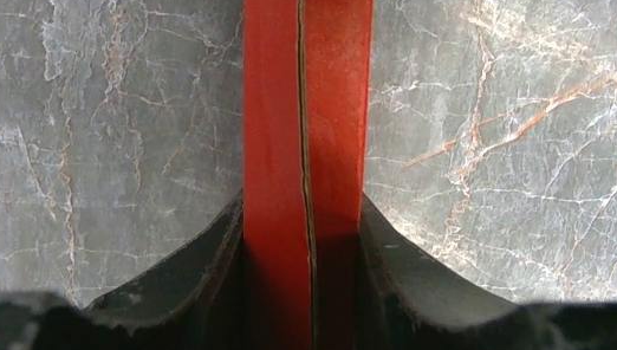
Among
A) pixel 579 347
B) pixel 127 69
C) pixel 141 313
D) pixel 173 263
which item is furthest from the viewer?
pixel 127 69

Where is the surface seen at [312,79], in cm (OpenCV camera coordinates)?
(0.1, -1.9, 9.9)

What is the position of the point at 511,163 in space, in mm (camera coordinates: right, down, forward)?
(74, -4, 187)

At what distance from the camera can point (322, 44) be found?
0.10 m

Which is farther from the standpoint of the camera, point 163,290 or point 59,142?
point 59,142

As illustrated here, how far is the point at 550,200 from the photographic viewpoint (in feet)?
0.63

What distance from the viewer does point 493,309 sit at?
0.07m

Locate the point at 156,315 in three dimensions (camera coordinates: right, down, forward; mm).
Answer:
(-20, 18, 67)

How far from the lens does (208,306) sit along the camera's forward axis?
7.5 centimetres

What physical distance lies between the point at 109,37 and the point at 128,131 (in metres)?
0.03

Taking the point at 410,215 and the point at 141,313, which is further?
the point at 410,215

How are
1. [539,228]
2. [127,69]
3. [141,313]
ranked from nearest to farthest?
[141,313] → [127,69] → [539,228]

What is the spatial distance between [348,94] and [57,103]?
0.402 feet

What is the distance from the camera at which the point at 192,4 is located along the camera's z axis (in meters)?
0.17

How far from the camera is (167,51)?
173mm

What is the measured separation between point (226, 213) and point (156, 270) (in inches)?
1.35

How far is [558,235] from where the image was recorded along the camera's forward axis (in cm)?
19.5

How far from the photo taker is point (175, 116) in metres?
0.18

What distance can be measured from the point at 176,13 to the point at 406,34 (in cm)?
7.9

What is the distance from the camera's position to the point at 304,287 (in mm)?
101

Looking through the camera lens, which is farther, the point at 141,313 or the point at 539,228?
the point at 539,228

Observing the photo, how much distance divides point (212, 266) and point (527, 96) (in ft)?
0.45

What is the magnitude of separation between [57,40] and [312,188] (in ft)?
0.39
